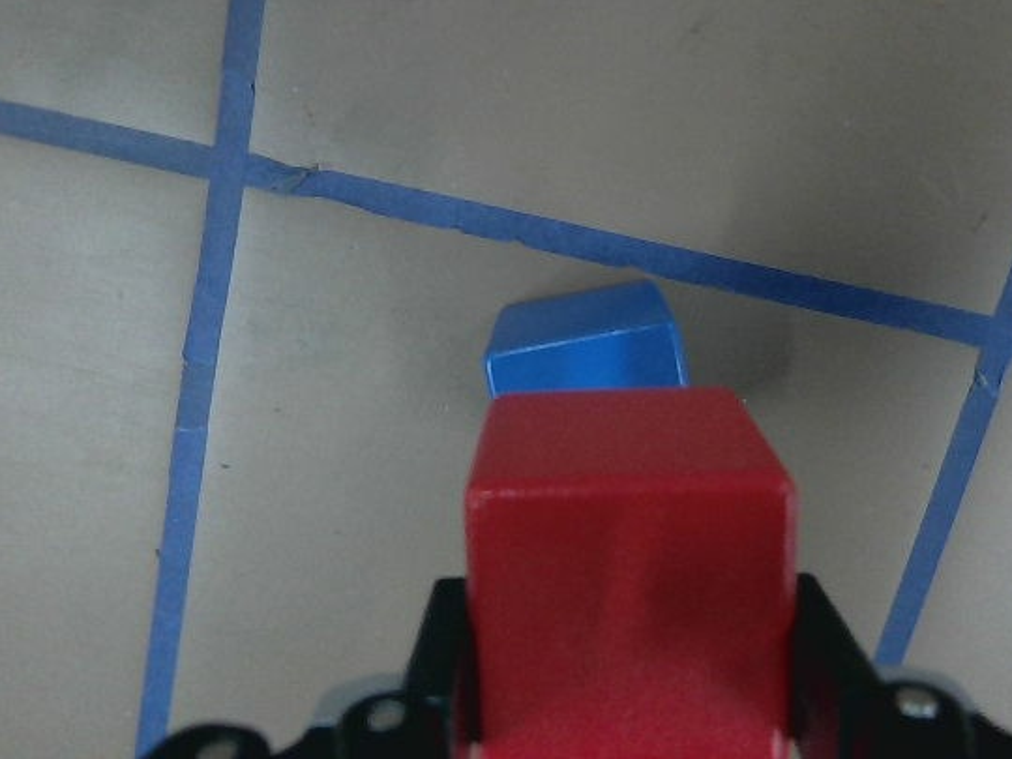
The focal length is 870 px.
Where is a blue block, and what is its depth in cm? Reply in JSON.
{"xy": [606, 338], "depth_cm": 21.6}
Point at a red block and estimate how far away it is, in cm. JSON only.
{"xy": [632, 514], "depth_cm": 13.2}
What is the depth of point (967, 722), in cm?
10.6
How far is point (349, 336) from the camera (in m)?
0.267
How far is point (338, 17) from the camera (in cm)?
24.5
